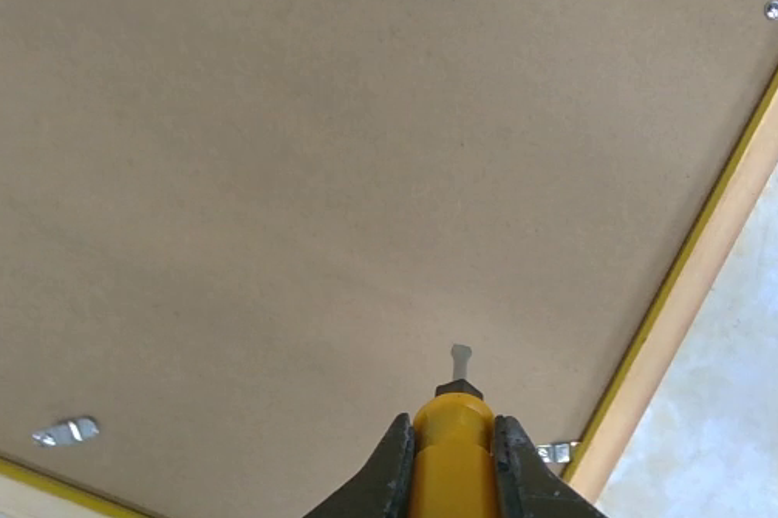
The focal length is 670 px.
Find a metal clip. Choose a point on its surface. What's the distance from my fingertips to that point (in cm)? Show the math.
Where the fingertips would meet: at (459, 435), depth ≈ 14.9 cm
Metal clip: at (73, 432), depth ≈ 25.9 cm
Ahead = object depth - fingertip depth = 25.9 - 14.9 = 11.0 cm
Right of the fingertips ≈ -15.1 cm
Down from the fingertips ≈ 1.4 cm
Straight-line distance = √(ahead² + right² + down²) = √(11.0² + (-15.1)² + 1.4²) = 18.7 cm
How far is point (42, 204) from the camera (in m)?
0.241
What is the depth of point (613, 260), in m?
0.272
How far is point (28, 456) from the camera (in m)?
0.261
